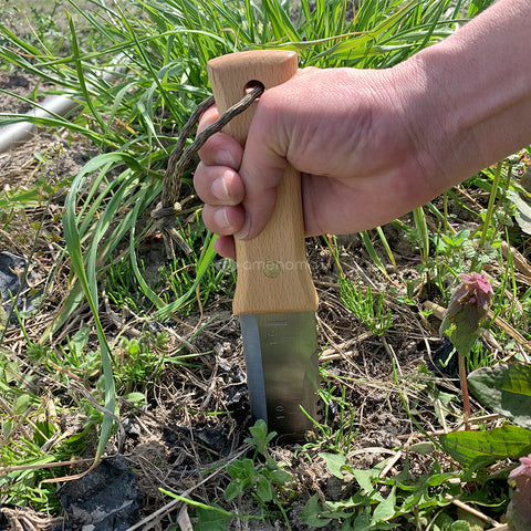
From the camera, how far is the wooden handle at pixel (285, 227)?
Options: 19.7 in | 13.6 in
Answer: 19.7 in
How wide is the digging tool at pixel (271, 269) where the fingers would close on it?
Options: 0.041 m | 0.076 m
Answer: 0.041 m
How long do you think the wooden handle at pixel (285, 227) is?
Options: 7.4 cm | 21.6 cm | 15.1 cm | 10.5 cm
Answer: 15.1 cm
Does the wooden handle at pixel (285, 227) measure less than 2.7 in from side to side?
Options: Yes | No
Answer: Yes
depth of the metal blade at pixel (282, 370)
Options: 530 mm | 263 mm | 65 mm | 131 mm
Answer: 530 mm
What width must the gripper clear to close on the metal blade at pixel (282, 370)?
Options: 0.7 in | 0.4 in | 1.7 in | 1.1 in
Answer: 1.7 in
